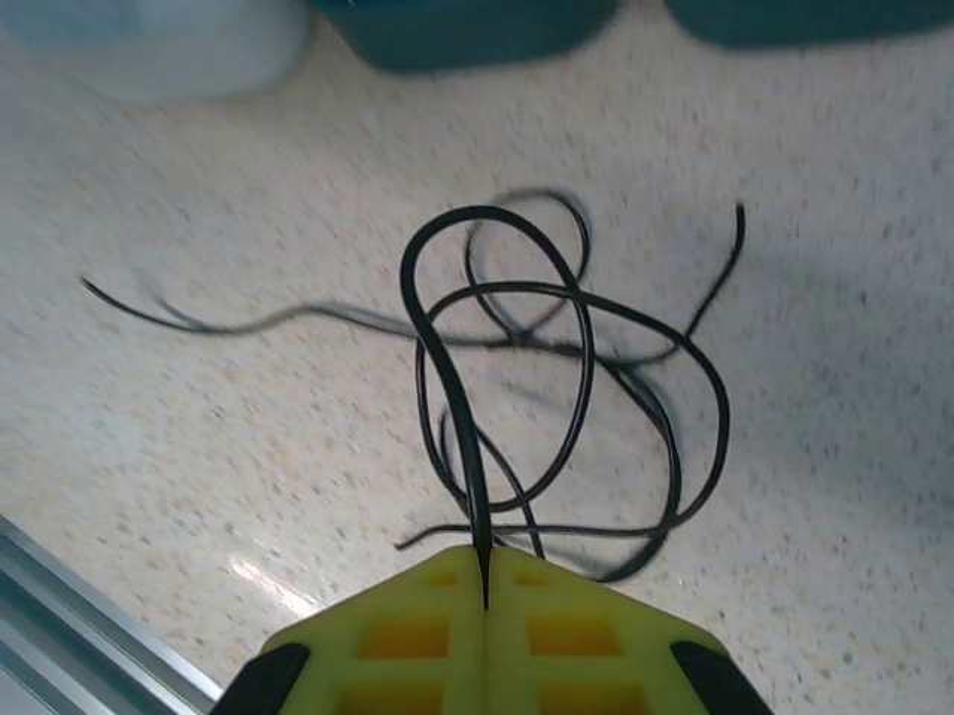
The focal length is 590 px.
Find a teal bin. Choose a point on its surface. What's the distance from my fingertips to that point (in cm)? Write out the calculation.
Where the fingertips would meet: pixel (487, 580), depth ≈ 9.3 cm
Teal bin: pixel (398, 36), depth ≈ 26.6 cm
Ahead = object depth − fingertip depth = 26.6 − 9.3 = 17.3 cm
Right of the fingertips ≈ -3.8 cm
Down from the fingertips ≈ -18.5 cm
Straight-line distance = √(ahead² + right² + down²) = √(17.3² + (-3.8)² + (-18.5)²) = 25.6 cm
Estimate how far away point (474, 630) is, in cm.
6.6
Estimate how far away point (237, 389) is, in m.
0.297
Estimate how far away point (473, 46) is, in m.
0.274
